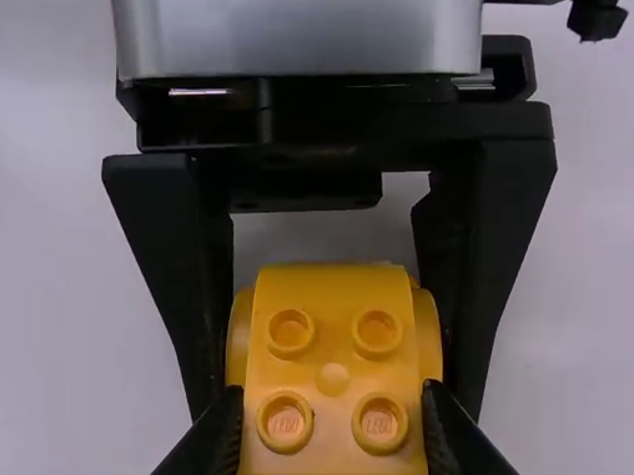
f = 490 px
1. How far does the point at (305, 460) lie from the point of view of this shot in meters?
around 0.084 metres
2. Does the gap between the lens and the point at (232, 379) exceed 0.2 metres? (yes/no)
no
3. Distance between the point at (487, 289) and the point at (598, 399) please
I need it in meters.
around 0.064 metres
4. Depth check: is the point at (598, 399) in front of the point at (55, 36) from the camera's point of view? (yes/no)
yes
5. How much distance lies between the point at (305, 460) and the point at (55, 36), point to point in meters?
around 0.291 metres
